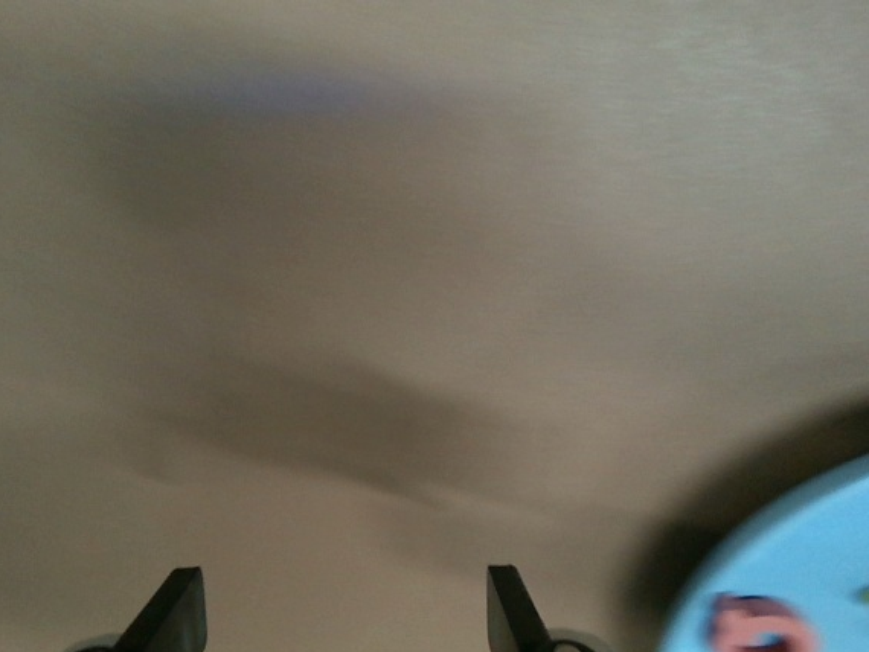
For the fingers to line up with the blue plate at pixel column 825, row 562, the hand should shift 15.5 cm right.
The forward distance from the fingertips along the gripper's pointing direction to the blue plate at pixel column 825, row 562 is 2.5 cm.
